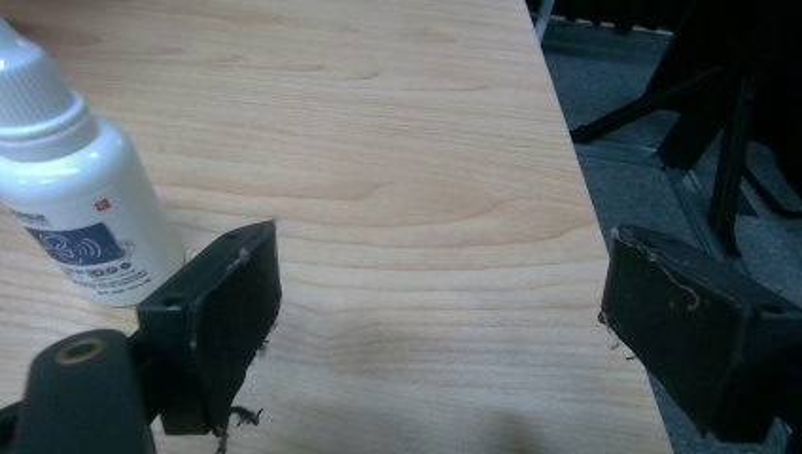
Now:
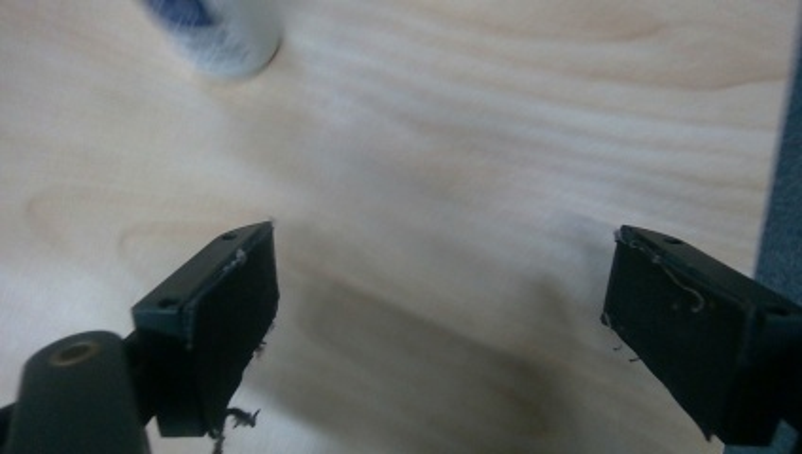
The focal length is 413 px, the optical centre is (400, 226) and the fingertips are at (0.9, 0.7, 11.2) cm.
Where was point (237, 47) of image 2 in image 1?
[138, 276]
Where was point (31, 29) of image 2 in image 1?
out of view
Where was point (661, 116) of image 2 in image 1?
[523, 264]
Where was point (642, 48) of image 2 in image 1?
[490, 219]
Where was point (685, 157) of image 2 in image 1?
[554, 291]
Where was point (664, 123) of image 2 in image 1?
[528, 269]
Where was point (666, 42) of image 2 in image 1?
[506, 213]
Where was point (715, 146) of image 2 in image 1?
[572, 278]
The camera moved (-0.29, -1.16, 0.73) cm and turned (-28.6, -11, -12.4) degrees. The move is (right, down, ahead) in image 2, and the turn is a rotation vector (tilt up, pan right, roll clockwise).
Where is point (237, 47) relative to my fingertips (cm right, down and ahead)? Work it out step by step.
Match in image 1: (138, 276)
Lens distortion: small, but the parallax is too slight for a reliable depth
Depth by eye ≈ 11.5 cm
Right of the camera = (x - centre x) · depth / focal length = (237 - 400) · 11.5 / 413 = -4.5 cm
Down from the camera = (y - centre y) · depth / focal length = (47 - 226) · 11.5 / 413 = -5.0 cm
Offset = (right, down, depth) - fingertips = (-4.5, -5.0, 11.5) - (0.9, 0.7, 11.2) = (-5.4, -5.7, 0.3) cm
Between the fingers? no
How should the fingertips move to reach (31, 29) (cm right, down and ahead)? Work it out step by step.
Match in image 1: out of view, so can't triangulate
Depth by eye ≈ 12.9 cm
Right of the camera = (x - centre x) · depth / focal length = (31 - 400) · 12.9 / 413 = -11.5 cm
Down from the camera = (y - centre y) · depth / focal length = (29 - 226) · 12.9 / 413 = -6.2 cm
Offset = (right, down, depth) - fingertips = (-11.5, -6.2, 12.9) - (0.9, 0.7, 11.2) = (-12.4, -6.9, 1.7) cm
Between the fingers? no
